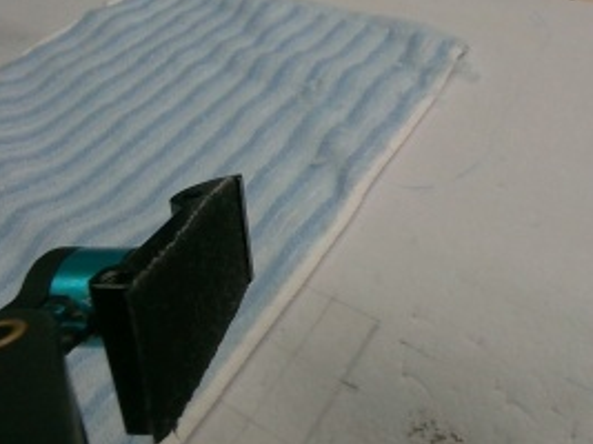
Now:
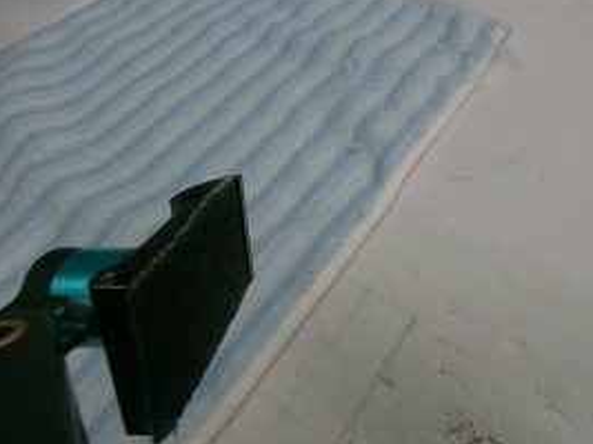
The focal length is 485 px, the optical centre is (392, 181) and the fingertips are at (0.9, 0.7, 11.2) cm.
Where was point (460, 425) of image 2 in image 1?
[423, 424]
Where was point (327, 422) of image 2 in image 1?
[292, 429]
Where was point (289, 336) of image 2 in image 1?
[254, 347]
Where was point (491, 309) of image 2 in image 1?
[452, 311]
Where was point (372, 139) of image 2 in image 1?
[335, 154]
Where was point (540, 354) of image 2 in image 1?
[500, 351]
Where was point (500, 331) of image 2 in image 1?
[461, 332]
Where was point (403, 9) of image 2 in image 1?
[364, 32]
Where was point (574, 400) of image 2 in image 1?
[533, 393]
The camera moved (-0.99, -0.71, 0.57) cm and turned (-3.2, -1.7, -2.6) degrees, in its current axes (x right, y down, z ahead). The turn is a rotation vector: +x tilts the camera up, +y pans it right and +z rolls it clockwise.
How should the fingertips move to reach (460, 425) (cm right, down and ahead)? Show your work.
In image 1: (423, 424)
Lens distortion: small
Without the rotation = (423, 424) rotated by (3.2, 1.7, 2.6) degrees = (426, 393)
Parallax in x = 426 − 460 = -34 px
Pixels from centre = 426 − 392 = 34 px
Depth = (focal length × move right − pixels from centre × move ahead) / parallax = (485 × (-0.99) − 34 × 0.57) / (-34) = (-480.15 − 19.38) / (-34) = -499.53 / (-34) = 14.7 cm
Right of the camera = (x − centre x) × depth / focal length = (460 − 392) × 14.7 / 485 = 2.1 cm
Down from the camera = (y − centre y) × depth / focal length = (425 − 181) × 14.7 / 485 = 7.4 cm
From the fingertips = (right, down, depth) − fingertips = (2.1, 7.4, 14.7) − (0.9, 0.7, 11.2) = (1.2, 6.7, 3.5) cm
Between the fingers? no
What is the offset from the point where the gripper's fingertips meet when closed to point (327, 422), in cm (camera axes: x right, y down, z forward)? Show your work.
In image 1: (292, 429)
Lens distortion: small
Without the rotation = (292, 429) rotated by (3.2, 1.7, 2.6) degrees = (299, 390)
Parallax in y = 390 − 422 = -32 px
Pixels from centre = 390 − 181 = 209 px
Depth = (focal length × move down − pixels from centre × move ahead) / parallax = (485 × (-0.71) − 209 × 0.57) / (-32) = (-344.35 − 119.13) / (-32) = -463.48 / (-32) = 14.5 cm
Right of the camera = (x − centre x) × depth / focal length = (327 − 392) × 14.5 / 485 = -1.9 cm
Down from the camera = (y − centre y) × depth / focal length = (422 − 181) × 14.5 / 485 = 7.2 cm
From the fingertips = (right, down, depth) − fingertips = (-1.9, 7.2, 14.5) − (0.9, 0.7, 11.2) = (-2.8, 6.5, 3.3) cm
Between the fingers? no
